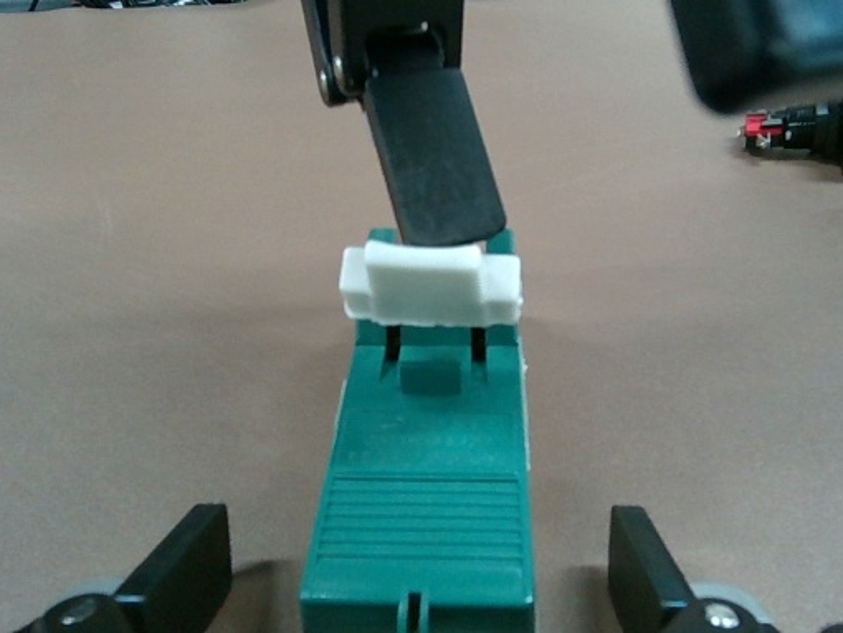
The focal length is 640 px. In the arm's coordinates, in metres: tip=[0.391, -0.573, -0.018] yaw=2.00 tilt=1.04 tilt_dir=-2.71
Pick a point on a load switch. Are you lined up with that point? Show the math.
Load switch: pixel (419, 542)
Going straight down, the gripper lands at: (417, 543)
Error right in the picture ≈ 0.004 m
Error up in the picture ≈ -0.025 m
Picture right, in the arm's axes = (cos(yaw), sin(yaw)) = (cos(2.00), sin(2.00)) = (-0.416, 0.909)
Picture up, in the arm's axes = (-sin(yaw), cos(yaw)) = (-0.909, -0.416)
Move = error right × picture right + error up × picture up = 0.004 × (-0.416, 0.909) + (-0.025) × (-0.909, -0.416) = (0.021, 0.014) m
Goal = tip + move = (0.391, -0.573) + (0.021, 0.014) = (0.412, -0.559) m
Distance to move = √(0.021² + 0.014²) = 0.025 m
Lined up (within 0.02 m)? 0.025 ≥ 0.02, so no
